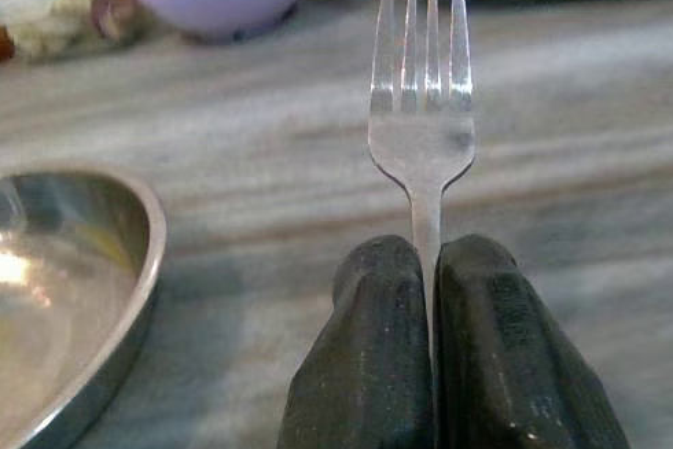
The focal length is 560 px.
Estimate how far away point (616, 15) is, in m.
0.311
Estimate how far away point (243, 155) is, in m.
0.253
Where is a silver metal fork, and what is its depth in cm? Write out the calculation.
Pixel: (420, 132)
Opposite edges: (374, 159), (473, 156)
Size in the image = √((473 − 374)² + (159 − 156)²) = 99 px
Physical size ≈ 2.3 cm
Depth = focal length × physical size ÷ size in the image = 560 × 2.3 ÷ 99 = 13.0 cm
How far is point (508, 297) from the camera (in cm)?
7.2
